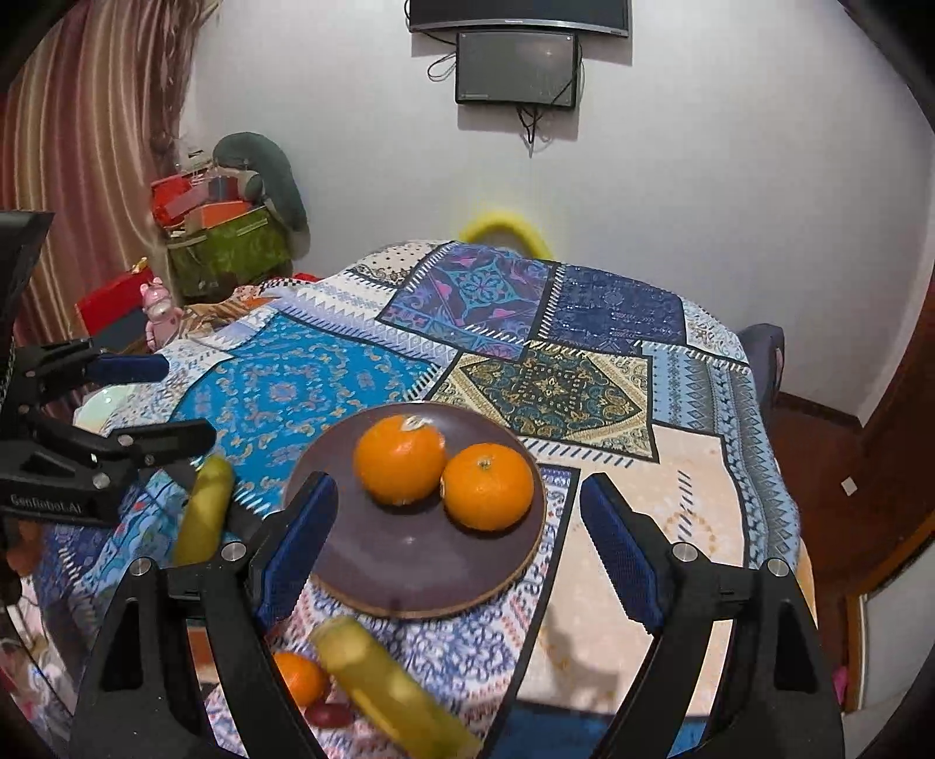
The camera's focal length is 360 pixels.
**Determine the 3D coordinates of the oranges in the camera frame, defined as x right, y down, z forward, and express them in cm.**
(2.1, 6.4, 22.8)

